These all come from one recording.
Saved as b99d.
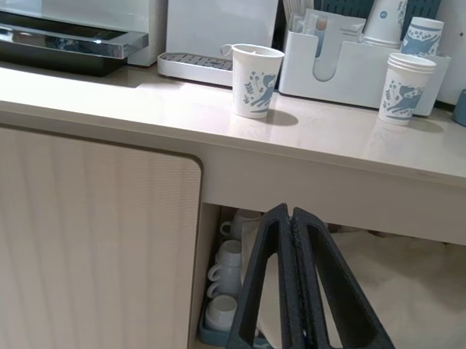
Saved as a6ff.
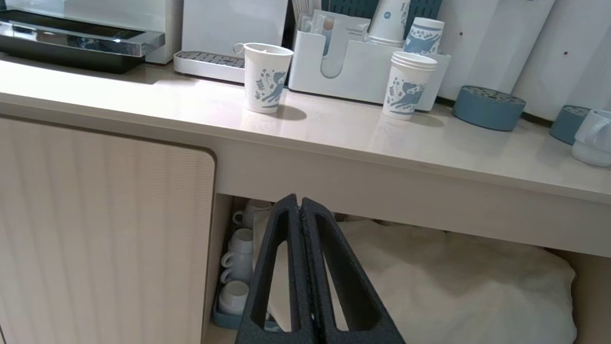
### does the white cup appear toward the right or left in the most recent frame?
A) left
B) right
B)

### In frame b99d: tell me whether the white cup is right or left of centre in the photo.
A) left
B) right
B)

